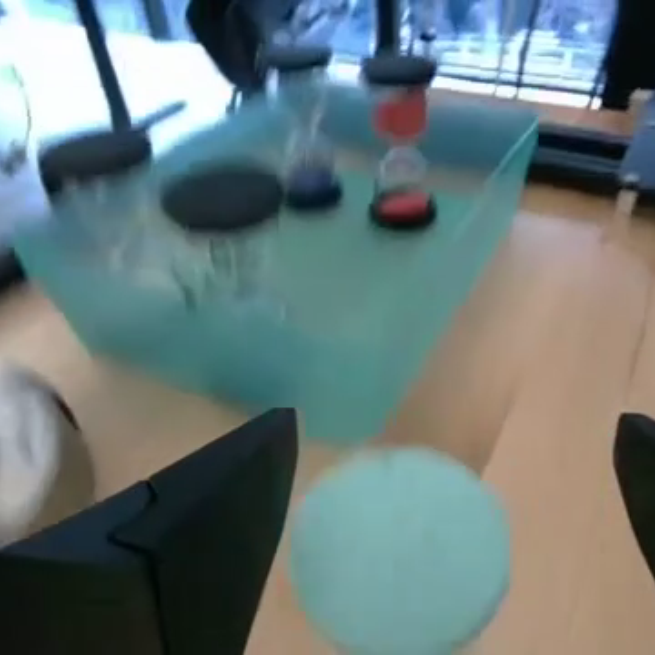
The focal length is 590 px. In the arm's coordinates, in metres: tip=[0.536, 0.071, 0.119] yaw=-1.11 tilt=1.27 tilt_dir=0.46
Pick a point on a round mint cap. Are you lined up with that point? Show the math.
Round mint cap: at (397, 544)
Going straight down, the gripper lands at: (446, 503)
Error right in the picture ≈ -0.009 m
Error up in the picture ≈ -0.010 m
Picture right, in the arm's axes = (cos(yaw), sin(yaw)) = (cos(-1.11), sin(-1.11)) = (0.445, -0.896)
Picture up, in the arm's axes = (-sin(yaw), cos(yaw)) = (0.896, 0.445)
Move = error right × picture right + error up × picture up = -0.009 × (0.445, -0.896) + (-0.010) × (0.896, 0.445) = (-0.013, 0.004) m
Target = tip + move = (0.536, 0.071) + (-0.013, 0.004) = (0.523, 0.075) m
Distance to move = √((-0.013)² + 0.004²) = 0.014 m
Lined up (within 0.02 m)? 0.014 < 0.02, so yes
